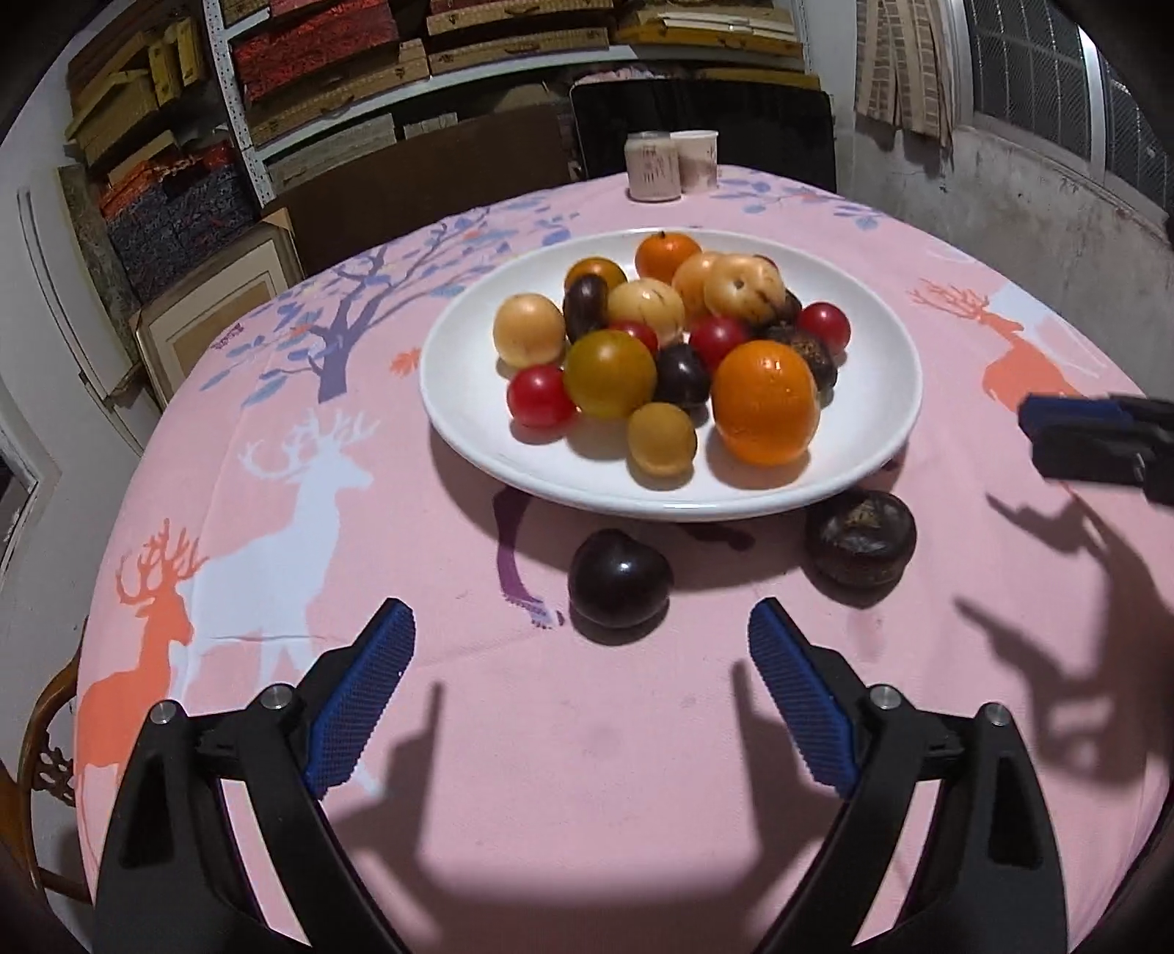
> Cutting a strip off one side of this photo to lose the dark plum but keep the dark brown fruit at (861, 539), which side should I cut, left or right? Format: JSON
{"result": "left"}
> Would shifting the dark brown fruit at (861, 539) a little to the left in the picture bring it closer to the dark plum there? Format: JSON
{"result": "yes"}
